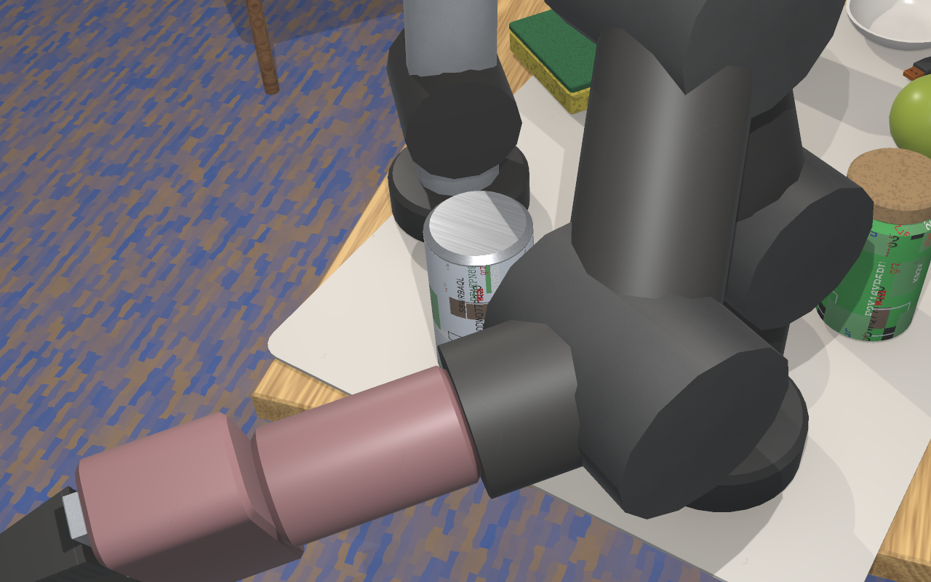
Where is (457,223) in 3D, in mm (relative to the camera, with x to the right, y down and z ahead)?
(-5, -40, 687)

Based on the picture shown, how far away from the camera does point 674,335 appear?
411mm

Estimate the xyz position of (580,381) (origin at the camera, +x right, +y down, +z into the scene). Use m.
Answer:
(0.042, 0.033, 0.422)

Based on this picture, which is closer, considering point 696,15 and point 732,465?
point 696,15

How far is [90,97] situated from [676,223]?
2003 millimetres

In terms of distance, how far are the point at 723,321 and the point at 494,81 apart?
15.17 inches

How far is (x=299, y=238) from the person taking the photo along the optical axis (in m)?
1.906

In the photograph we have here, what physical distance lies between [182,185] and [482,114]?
134.5cm

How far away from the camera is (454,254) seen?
670 mm

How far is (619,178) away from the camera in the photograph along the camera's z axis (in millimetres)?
431

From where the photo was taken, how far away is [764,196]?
1.715 ft

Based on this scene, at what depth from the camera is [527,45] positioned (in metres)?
0.986

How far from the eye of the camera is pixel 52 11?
2460 mm

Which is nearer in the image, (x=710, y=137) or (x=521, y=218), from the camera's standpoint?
(x=710, y=137)

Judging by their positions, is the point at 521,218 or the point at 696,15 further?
the point at 521,218

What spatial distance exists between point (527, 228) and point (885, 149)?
23.2 centimetres

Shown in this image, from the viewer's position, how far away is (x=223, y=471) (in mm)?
387

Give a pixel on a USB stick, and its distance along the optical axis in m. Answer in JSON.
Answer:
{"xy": [918, 69], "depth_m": 0.961}
